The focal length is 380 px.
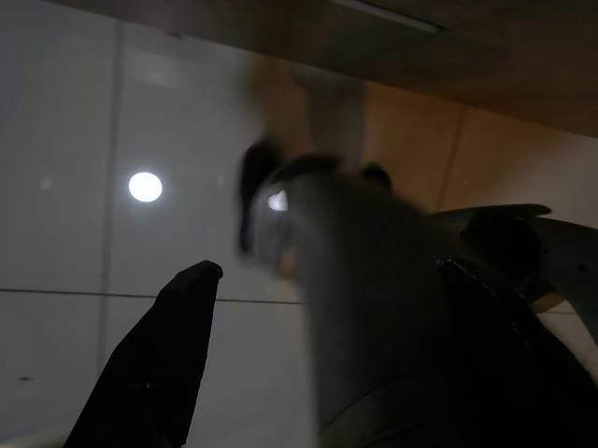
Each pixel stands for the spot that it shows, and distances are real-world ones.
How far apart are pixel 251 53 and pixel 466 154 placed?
406 millimetres

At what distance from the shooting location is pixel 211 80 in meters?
0.53

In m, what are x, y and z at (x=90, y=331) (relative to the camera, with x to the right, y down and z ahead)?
(-0.333, 0.171, 0.596)

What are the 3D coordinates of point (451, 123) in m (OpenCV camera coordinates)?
(0.253, -0.169, 0.646)

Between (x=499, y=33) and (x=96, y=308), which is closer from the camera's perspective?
(x=499, y=33)

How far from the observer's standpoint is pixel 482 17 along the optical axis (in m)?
0.27

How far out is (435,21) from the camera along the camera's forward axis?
0.958ft

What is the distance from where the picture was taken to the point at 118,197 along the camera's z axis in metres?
0.55

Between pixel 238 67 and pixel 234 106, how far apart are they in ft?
0.17

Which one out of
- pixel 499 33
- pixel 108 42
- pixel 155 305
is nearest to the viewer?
pixel 155 305

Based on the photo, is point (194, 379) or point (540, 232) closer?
point (194, 379)

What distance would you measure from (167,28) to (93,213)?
0.898ft

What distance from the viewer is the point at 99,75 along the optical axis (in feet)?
1.63

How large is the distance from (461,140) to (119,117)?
54.5cm

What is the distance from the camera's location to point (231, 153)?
567 millimetres

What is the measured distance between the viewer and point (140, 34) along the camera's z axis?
1.622ft

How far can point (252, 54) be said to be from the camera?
531mm

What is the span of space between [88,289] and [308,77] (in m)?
0.46

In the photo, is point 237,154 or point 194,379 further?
point 237,154

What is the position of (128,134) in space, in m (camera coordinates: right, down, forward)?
(-0.240, -0.122, 0.526)

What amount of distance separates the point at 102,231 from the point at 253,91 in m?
0.30

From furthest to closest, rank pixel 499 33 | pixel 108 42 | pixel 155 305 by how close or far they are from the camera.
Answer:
pixel 108 42 → pixel 499 33 → pixel 155 305

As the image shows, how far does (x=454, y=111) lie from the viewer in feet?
2.10
